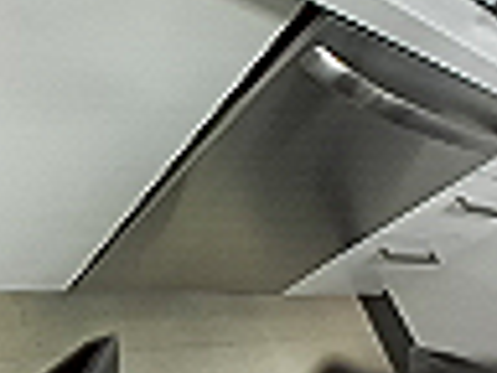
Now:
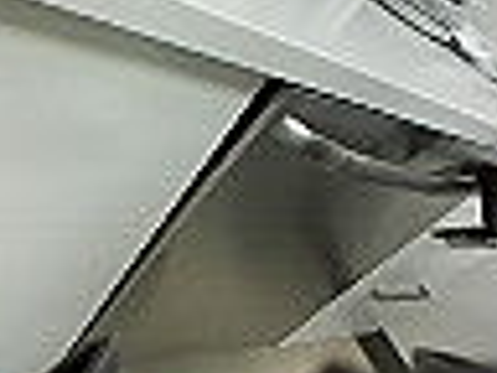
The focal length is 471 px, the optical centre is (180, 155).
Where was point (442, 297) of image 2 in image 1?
[452, 266]
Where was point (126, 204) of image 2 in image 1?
[154, 123]
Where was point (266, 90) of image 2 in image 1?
[302, 17]
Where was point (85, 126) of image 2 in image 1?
[123, 36]
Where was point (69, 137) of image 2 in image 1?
[108, 45]
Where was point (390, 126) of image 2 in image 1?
[421, 72]
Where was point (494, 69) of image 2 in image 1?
out of view
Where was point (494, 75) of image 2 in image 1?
out of view
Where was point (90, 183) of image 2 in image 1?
[122, 97]
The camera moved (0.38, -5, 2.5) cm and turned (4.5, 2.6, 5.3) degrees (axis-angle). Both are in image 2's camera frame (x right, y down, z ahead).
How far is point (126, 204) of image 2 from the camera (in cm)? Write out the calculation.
In image 1: (154, 123)
Lens distortion: small
Corrected for the turn = (154, 123) rotated by (-4.5, -2.6, -5.3) degrees = (131, 163)
Disparity in y = 163 - 204 = -41 px
Pixels from centre = 163 - 155 = 8 px
Depth = (focal length * move down - pixels from centre * move ahead) / disparity = (471 * (-5) - 8 * 2.5) / (-41) = (-2355 - 20) / (-41) = -2375 / (-41) = 57.9 cm
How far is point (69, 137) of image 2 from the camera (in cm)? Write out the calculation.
In image 1: (108, 45)
Lens distortion: small
Corrected for the turn = (108, 45) rotated by (-4.5, -2.6, -5.3) degrees = (79, 91)
Disparity in y = 91 - 137 = -46 px
Pixels from centre = 91 - 155 = -64 px
Depth = (focal length * move down - pixels from centre * move ahead) / disparity = (471 * (-5) - (-64) * 2.5) / (-46) = (-2355 - (-160)) / (-46) = -2195 / (-46) = 47.7 cm
